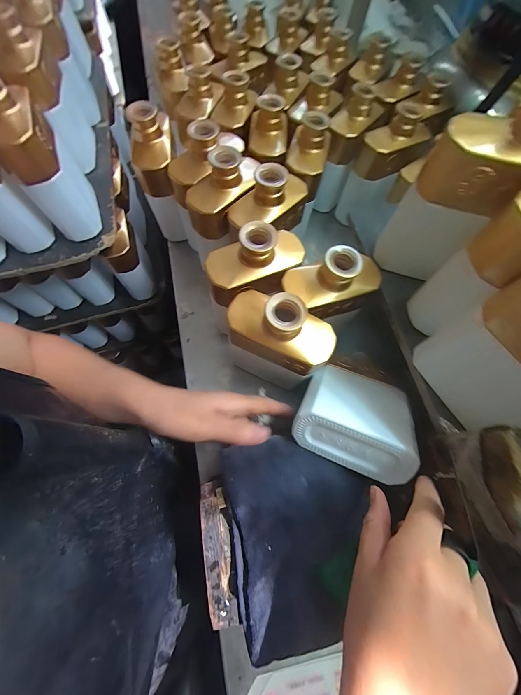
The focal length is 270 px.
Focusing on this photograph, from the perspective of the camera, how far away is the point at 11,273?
386 mm

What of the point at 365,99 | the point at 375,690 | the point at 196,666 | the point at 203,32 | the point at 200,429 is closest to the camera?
the point at 375,690

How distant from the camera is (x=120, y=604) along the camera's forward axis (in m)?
0.19

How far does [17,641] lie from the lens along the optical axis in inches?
5.53

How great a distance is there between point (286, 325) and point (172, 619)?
1.092 ft

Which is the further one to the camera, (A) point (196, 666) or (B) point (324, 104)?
(B) point (324, 104)

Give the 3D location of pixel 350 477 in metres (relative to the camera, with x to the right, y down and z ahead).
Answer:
(0.088, 0.127, 0.264)

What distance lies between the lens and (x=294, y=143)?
1.189 ft

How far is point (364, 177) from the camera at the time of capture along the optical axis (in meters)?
0.43

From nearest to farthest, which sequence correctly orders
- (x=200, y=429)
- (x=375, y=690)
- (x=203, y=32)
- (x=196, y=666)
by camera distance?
1. (x=375, y=690)
2. (x=200, y=429)
3. (x=196, y=666)
4. (x=203, y=32)

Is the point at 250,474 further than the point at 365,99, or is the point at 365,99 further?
the point at 365,99

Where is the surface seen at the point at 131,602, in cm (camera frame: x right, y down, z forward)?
(-9.3, 18.5, 19.6)

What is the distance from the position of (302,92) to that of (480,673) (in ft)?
2.03

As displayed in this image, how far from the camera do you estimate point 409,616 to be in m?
0.14

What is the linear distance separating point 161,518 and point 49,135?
444 mm

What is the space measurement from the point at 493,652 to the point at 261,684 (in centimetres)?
25.9

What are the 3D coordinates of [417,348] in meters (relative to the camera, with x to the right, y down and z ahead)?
(0.160, 0.001, 0.274)

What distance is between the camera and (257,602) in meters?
0.21

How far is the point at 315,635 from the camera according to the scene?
8.28 inches

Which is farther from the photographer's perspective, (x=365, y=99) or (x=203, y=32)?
(x=203, y=32)

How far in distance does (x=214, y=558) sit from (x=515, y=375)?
0.29 m

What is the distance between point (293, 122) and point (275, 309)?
0.33m

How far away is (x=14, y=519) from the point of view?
6.19 inches
